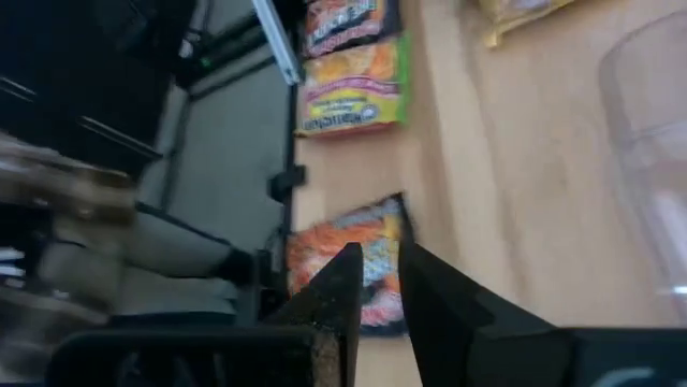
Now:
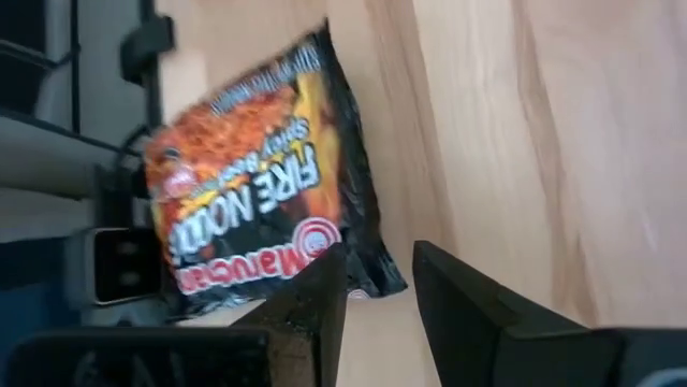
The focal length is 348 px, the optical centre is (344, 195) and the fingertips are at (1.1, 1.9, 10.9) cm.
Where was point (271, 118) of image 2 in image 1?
[369, 235]
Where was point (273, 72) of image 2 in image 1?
[371, 211]
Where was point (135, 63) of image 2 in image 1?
[278, 191]
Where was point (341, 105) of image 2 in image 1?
[407, 233]
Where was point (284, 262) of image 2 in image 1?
[373, 317]
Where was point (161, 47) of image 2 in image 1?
[296, 183]
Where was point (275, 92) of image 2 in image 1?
[371, 222]
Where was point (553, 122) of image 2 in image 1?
[521, 254]
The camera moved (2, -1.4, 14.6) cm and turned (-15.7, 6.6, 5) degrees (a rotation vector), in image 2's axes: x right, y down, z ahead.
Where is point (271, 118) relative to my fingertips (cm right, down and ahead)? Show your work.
In image 1: (369, 235)
Lens distortion: small
With the camera's turn undone = (369, 235) rotated by (15.7, -6.6, -5) degrees = (328, 138)
Shift in x = 328 - 271 = 57 px
Pixels from centre = 328 - 344 = -16 px
Depth = (focal length * move right - pixels from centre * move ahead) / shift = (348 * 2 - (-16) * 14.6) / 57 = (696 - (-233.6)) / 57 = 929.6 / 57 = 16.3 cm
Right of the camera = (x - centre x) * depth / focal length = (271 - 344) * 16.3 / 348 = -3.4 cm
Down from the camera = (y - centre y) * depth / focal length = (118 - 195) * 16.3 / 348 = -3.6 cm
Offset = (right, down, depth) - fingertips = (-3.4, -3.6, 16.3) - (1.1, 1.9, 10.9) = (-4.5, -5.5, 5.4) cm
Is that point where the fingertips would close? no
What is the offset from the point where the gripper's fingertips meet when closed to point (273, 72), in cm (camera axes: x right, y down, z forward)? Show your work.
In image 1: (371, 211)
Lens distortion: small
With the camera's turn undone = (371, 211) rotated by (15.7, -6.6, -5) degrees = (328, 114)
Shift in x = 328 - 273 = 55 px
Pixels from centre = 328 - 344 = -16 px
Depth = (focal length * move right - pixels from centre * move ahead) / shift = (348 * 2 - (-16) * 14.6) / 55 = (696 - (-233.6)) / 55 = 929.6 / 55 = 16.9 cm
Right of the camera = (x - centre x) * depth / focal length = (273 - 344) * 16.9 / 348 = -3.4 cm
Down from the camera = (y - centre y) * depth / focal length = (72 - 195) * 16.9 / 348 = -6.0 cm
Offset = (right, down, depth) - fingertips = (-3.4, -6.0, 16.9) - (1.1, 1.9, 10.9) = (-4.5, -7.9, 6.0) cm
Is that point where the fingertips would close? no
